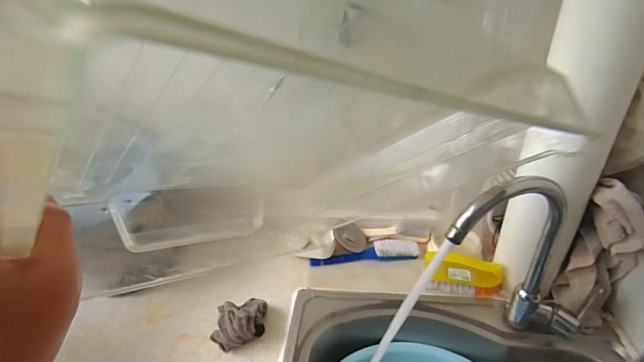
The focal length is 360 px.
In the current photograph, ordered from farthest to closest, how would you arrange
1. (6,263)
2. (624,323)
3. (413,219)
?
(413,219), (624,323), (6,263)

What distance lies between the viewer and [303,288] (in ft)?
2.334

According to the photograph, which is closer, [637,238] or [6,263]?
[6,263]

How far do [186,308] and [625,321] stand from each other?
767mm

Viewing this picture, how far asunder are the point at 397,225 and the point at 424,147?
1.419ft

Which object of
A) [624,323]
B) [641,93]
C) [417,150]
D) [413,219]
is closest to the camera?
[417,150]

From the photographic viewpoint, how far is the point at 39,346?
0.652 ft

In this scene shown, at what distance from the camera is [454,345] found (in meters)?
0.646

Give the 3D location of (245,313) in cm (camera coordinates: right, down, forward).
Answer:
(-12.8, 22.0, 59.5)

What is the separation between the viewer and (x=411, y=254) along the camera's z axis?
0.744 meters

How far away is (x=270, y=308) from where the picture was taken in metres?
0.678

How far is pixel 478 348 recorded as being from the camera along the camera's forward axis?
2.071ft

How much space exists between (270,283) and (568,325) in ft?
1.712

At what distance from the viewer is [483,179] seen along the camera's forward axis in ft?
2.092

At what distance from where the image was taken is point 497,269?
2.176ft

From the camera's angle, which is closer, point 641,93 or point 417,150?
point 417,150

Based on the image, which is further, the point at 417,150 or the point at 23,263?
the point at 417,150

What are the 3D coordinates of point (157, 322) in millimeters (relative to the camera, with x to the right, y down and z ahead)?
(-307, 264, 668)

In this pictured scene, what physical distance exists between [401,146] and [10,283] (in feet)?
1.173

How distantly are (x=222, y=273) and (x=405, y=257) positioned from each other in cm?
38.9

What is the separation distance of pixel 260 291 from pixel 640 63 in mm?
693

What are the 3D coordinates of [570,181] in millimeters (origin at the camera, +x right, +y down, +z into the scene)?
(377, 1, 543)

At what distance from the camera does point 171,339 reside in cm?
63.8
